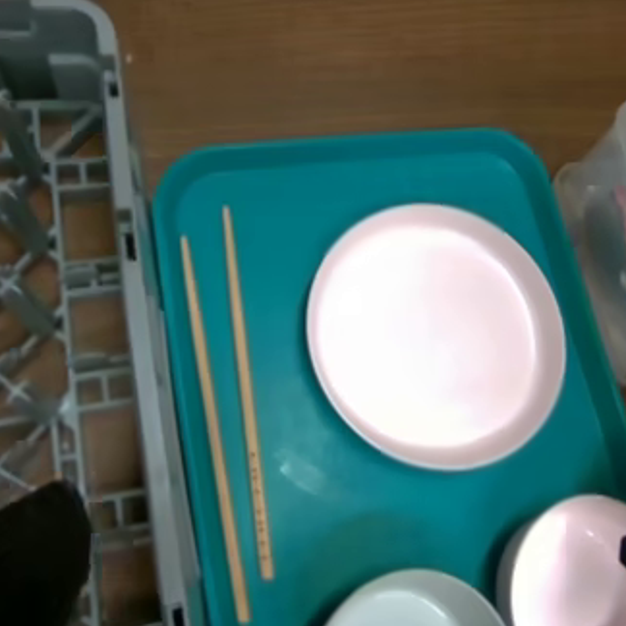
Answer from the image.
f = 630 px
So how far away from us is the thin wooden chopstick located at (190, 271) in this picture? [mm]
About 410 mm.
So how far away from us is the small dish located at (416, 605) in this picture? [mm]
About 377 mm.
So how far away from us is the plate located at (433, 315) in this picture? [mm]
About 449 mm.
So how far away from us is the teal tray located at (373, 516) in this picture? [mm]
About 397 mm.
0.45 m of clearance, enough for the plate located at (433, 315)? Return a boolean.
True
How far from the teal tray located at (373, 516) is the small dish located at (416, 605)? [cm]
About 5.7 cm.
